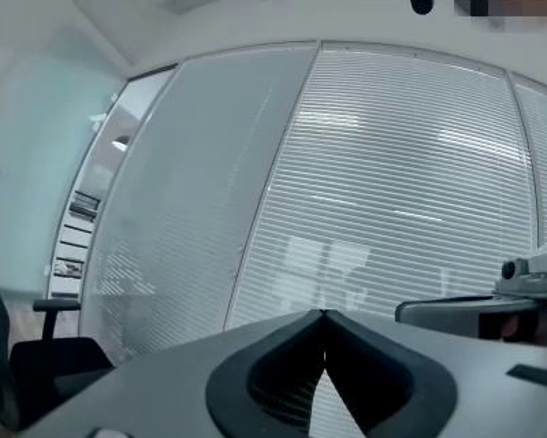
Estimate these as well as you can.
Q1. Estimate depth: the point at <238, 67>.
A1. The point at <238, 67> sits 45.3 in from the camera.

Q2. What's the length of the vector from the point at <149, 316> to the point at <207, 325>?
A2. The point at <207, 325> lies at a distance from the point at <149, 316> of about 13.7 in.

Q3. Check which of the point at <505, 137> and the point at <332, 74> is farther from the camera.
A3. Of the point at <505, 137> and the point at <332, 74>, the one farther from the camera is the point at <332, 74>.

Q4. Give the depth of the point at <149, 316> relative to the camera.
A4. From the viewpoint of this photo, the point at <149, 316> is 35.4 in away.

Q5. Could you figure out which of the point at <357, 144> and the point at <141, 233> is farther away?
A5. Of the point at <357, 144> and the point at <141, 233>, the camera is farther from the point at <141, 233>.

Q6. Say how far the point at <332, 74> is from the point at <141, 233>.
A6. Measured in 3D, the distance from the point at <332, 74> to the point at <141, 233> is 50.1 in.

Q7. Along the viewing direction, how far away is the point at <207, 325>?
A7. Measured from the camera, the point at <207, 325> is 30.6 in away.

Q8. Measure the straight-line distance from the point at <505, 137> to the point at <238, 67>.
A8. The distance from the point at <505, 137> to the point at <238, 67> is 59.0 in.

